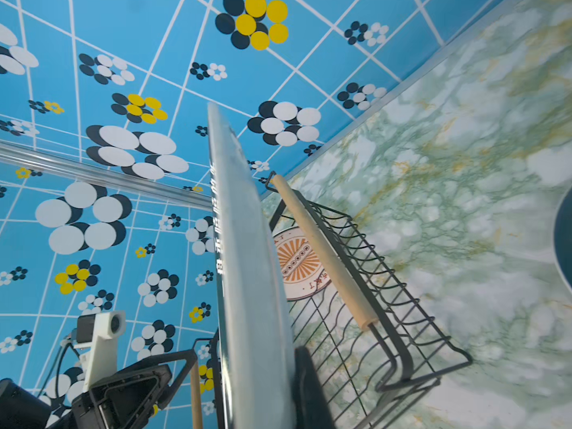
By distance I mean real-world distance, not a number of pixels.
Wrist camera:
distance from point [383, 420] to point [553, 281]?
11.2 in

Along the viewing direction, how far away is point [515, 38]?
14.2 in

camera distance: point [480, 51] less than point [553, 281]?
no

